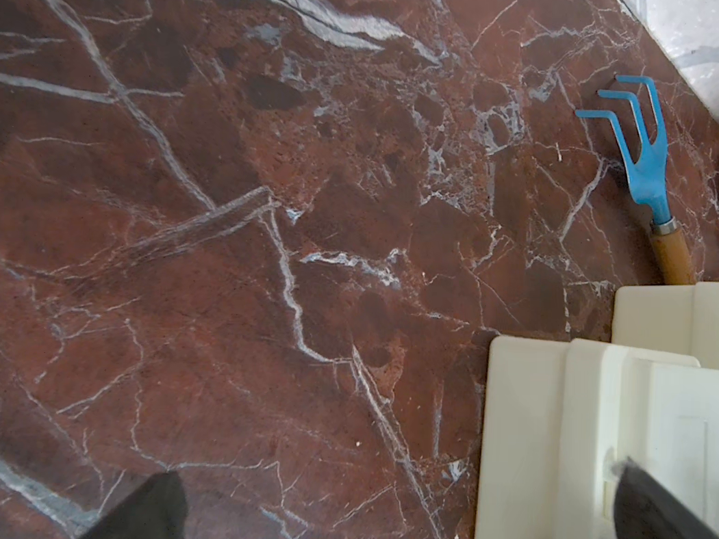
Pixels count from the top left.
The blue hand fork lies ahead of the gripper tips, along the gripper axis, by 10.5 in.
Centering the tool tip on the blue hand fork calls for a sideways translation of 7.4 in right.
